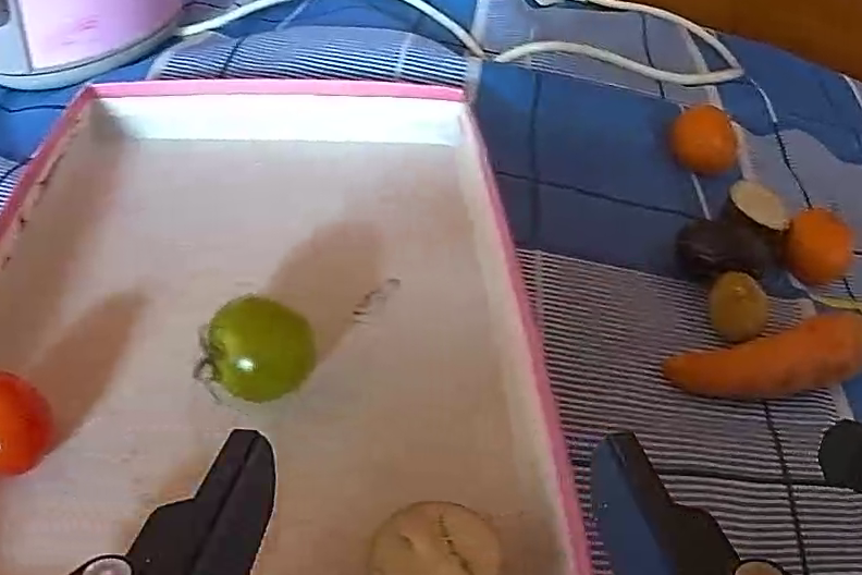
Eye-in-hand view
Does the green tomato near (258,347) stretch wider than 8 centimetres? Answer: Nope
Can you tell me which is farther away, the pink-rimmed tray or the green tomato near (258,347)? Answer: The pink-rimmed tray is farther.
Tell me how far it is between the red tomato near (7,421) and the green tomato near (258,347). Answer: Just about 7.8 centimetres.
